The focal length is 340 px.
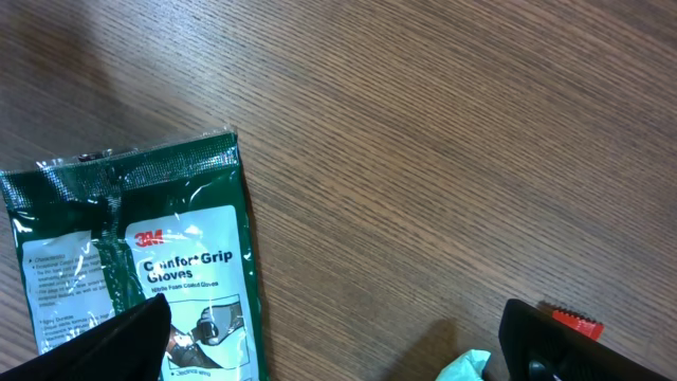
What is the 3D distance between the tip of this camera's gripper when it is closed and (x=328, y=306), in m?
0.104

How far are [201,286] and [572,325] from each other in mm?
201

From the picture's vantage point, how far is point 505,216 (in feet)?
0.603

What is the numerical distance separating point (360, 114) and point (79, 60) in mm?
161

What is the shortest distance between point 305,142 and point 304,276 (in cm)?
7.5

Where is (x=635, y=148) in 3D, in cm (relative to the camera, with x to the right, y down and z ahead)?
(15.7, -2.1, 17.7)

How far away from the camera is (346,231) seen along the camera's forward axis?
0.623 feet

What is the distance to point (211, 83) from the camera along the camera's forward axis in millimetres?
188

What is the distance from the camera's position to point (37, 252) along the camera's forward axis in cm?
18.8

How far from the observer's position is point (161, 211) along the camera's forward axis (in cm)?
18.4

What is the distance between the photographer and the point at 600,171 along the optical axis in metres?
0.179

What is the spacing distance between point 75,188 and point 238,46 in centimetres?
11.9

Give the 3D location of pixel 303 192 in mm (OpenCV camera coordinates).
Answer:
(-18, 1, 189)

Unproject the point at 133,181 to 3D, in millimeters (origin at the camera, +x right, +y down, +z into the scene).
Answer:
(-109, -4, 185)

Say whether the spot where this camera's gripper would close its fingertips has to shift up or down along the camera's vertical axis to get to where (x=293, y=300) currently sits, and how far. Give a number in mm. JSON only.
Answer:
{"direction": "down", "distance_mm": 28}

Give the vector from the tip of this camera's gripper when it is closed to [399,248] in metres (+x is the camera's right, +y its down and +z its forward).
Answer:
(0.036, -0.003, 0.094)

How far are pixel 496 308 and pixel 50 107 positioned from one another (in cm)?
27.7

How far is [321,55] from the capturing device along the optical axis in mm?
183

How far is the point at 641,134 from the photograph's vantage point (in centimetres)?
17.6

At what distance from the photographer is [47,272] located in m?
0.190

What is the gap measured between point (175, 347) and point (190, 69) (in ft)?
0.503

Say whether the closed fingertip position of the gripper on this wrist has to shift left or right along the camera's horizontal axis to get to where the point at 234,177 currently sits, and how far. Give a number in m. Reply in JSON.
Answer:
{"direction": "left", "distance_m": 0.055}
